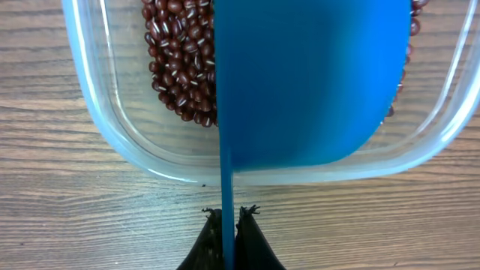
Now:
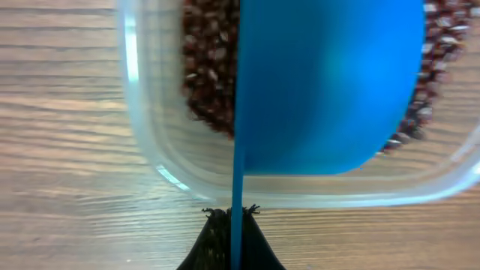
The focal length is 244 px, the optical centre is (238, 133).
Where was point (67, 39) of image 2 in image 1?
[40, 39]
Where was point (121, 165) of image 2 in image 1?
[102, 163]
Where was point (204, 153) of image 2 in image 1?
[183, 147]
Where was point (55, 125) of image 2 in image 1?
[34, 125]
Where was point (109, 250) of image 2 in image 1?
[96, 252]
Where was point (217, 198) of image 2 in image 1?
[201, 193]
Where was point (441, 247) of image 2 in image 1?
[437, 235]
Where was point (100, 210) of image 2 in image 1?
[84, 210]
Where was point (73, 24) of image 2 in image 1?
[45, 24]
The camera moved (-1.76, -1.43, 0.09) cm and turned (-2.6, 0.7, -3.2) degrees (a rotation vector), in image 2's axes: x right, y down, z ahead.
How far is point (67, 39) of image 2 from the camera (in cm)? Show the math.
In image 1: (40, 39)
Lens distortion: small
With the camera's turn undone = (40, 39) rotated by (2.6, -0.7, 3.2) degrees = (37, 14)
Disparity in x = 37 - 67 = -30 px
Pixels from centre = 37 - 238 = -201 px
Depth = (focal length * move right - pixels from centre * move ahead) / disparity = (244 * (-1.76) - (-201) * 0.09) / (-30) = (-429.44 - (-18.09)) / (-30) = -411.35 / (-30) = 13.7 cm
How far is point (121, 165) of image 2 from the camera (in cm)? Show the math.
In image 1: (102, 163)
Lens distortion: small
With the camera's turn undone = (102, 163) rotated by (2.6, -0.7, 3.2) degrees = (97, 144)
Disparity in x = 97 - 121 = -24 px
Pixels from centre = 97 - 238 = -141 px
Depth = (focal length * move right - pixels from centre * move ahead) / disparity = (244 * (-1.76) - (-141) * 0.09) / (-24) = (-429.44 - (-12.69)) / (-24) = -416.75 / (-24) = 17.4 cm
